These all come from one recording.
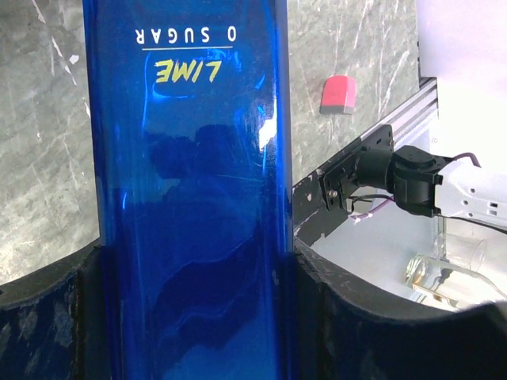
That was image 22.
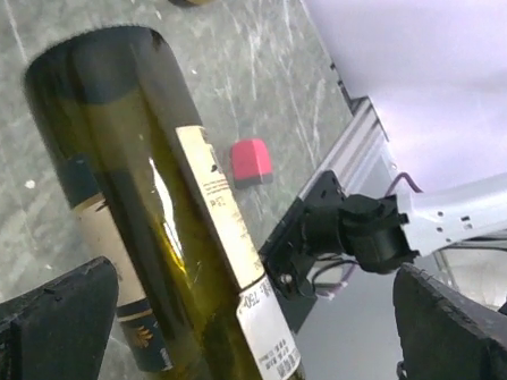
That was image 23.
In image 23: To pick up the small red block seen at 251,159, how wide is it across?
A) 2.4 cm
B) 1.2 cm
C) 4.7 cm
C
